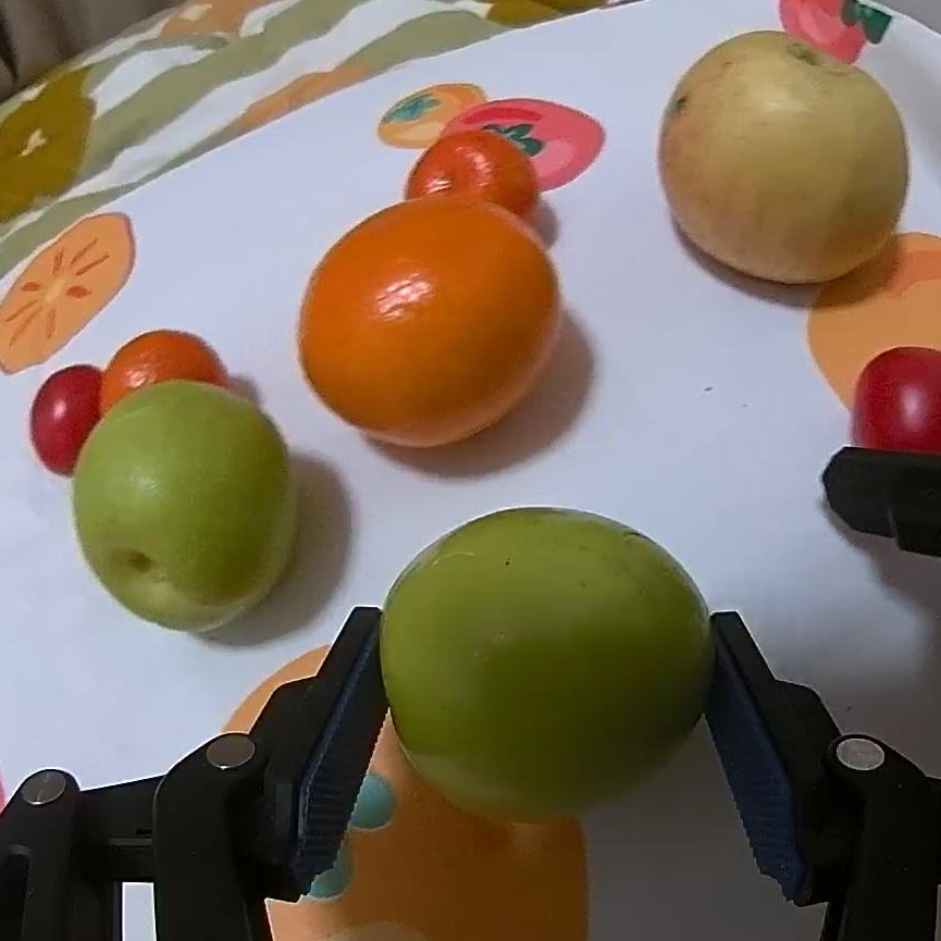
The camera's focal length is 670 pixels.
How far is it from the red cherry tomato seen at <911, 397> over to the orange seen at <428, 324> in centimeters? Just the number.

10.4

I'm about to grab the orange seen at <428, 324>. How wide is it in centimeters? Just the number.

5.7

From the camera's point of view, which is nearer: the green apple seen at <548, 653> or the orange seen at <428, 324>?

green apple

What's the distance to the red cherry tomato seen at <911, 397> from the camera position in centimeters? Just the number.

13.1

